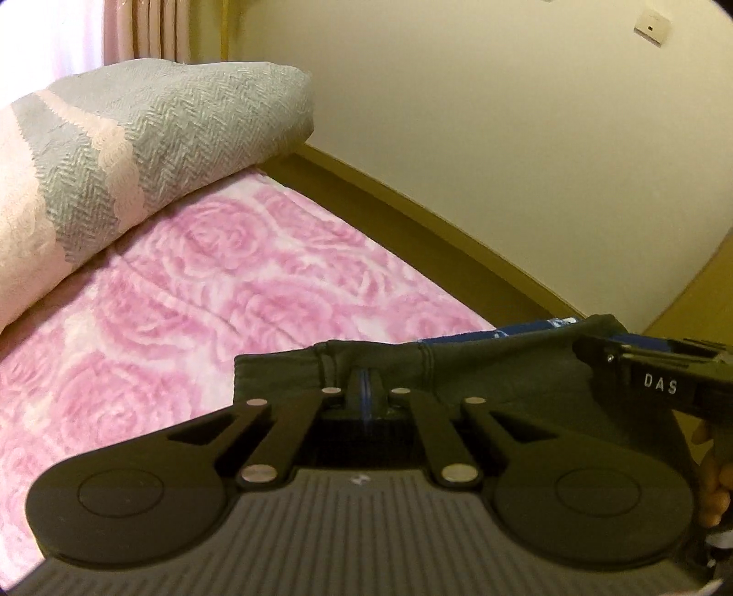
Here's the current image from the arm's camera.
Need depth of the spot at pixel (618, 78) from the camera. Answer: 63.3cm
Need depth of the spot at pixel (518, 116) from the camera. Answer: 95.7cm
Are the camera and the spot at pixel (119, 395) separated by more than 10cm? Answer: Yes
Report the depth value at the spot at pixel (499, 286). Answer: 132.1cm
